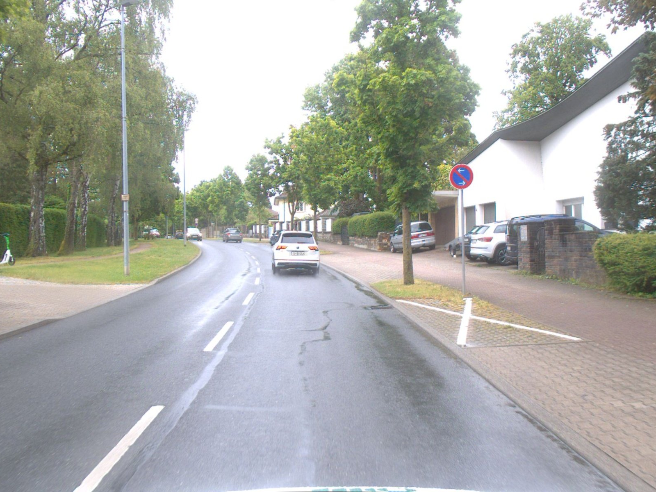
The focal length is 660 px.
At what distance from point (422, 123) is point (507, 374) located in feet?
37.6

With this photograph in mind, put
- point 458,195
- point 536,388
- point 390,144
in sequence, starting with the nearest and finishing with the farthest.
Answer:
point 536,388, point 390,144, point 458,195

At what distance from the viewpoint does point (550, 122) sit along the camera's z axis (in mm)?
29528

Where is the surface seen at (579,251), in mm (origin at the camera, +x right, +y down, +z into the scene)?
(6998, 133, 18423)

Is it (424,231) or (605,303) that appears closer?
(605,303)

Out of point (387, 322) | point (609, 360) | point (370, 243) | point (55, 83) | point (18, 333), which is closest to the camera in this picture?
point (609, 360)

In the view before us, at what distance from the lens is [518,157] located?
31.6 meters

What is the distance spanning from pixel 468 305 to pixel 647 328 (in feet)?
14.0

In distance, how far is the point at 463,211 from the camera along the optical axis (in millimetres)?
37367

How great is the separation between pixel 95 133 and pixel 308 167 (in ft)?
67.7

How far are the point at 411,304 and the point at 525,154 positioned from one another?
64.0 feet

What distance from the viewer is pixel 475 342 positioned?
924cm

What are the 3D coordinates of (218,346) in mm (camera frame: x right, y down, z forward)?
(-1482, 1294, 8955)

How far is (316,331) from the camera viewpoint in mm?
10630

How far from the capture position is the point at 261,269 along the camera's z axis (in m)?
26.6

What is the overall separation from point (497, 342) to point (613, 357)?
174 centimetres

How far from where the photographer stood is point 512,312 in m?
12.1

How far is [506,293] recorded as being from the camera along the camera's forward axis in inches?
601

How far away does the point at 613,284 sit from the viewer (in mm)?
16222

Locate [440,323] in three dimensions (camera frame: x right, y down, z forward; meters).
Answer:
(1.93, 1.26, 11.38)

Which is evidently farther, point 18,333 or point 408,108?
point 408,108

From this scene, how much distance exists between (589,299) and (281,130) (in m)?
43.9

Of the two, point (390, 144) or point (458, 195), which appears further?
point (458, 195)
